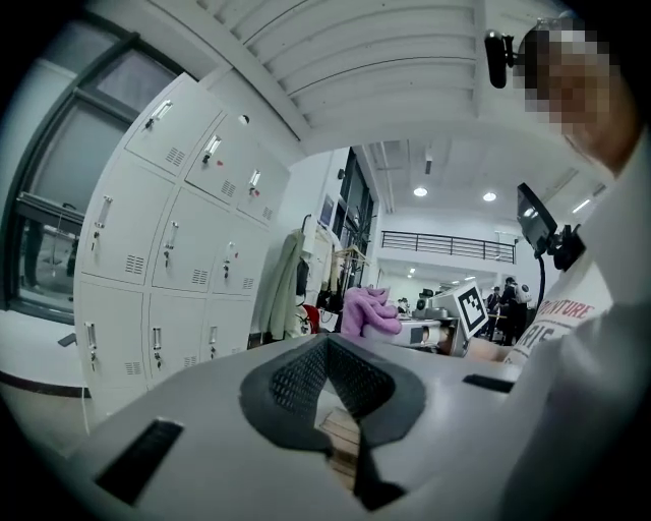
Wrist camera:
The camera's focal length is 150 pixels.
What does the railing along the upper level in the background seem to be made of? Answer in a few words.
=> Dark metal bars
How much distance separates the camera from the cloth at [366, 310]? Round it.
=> 0.16 m
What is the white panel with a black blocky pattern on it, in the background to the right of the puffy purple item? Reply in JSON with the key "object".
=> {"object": "a square fiducial marker, like those used for visual tracking"}
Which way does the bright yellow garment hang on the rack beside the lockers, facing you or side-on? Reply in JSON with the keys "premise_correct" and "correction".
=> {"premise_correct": false, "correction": "The long garment hanging beside the lockers is a muted green, not bright yellow."}
